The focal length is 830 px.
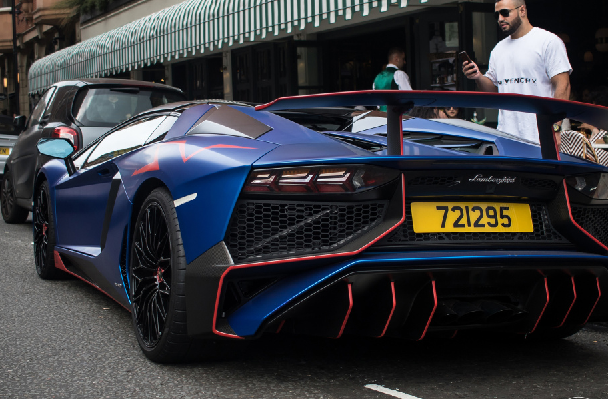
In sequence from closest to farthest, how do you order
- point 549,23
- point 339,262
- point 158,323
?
1. point 339,262
2. point 158,323
3. point 549,23

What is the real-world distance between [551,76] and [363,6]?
17.4 feet

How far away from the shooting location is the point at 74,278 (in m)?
6.12

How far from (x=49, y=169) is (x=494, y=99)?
11.9 ft

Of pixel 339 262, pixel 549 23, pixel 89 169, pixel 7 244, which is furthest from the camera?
pixel 549 23

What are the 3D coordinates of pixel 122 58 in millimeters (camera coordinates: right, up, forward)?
(-4294, 3330, 19611)

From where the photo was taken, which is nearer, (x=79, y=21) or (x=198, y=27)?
(x=198, y=27)

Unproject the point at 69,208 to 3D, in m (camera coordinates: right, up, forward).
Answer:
(-1.49, -0.06, 5.28)

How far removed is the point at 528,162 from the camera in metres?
3.25

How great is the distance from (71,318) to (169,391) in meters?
1.63

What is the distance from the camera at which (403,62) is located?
11.1 m

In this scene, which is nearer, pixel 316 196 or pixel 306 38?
pixel 316 196

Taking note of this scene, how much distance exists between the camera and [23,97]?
3852cm

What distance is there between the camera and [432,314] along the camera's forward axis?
3.11 meters

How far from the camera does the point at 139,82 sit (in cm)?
865

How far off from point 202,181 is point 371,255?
0.75m

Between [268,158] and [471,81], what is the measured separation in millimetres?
7719

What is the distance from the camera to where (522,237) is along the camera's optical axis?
10.8 feet

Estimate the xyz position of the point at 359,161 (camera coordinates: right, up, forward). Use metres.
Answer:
(0.21, 0.14, 3.10)

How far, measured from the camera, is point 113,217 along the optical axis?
4378 mm

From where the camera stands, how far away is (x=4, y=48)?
124 feet

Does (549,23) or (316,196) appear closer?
(316,196)

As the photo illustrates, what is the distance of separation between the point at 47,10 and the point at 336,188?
28.7 metres
